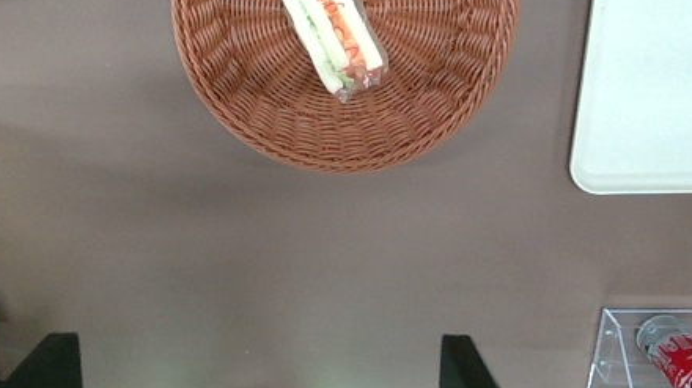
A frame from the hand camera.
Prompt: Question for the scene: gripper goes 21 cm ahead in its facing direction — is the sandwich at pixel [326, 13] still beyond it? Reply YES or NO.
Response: YES

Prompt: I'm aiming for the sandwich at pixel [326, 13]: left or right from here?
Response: right

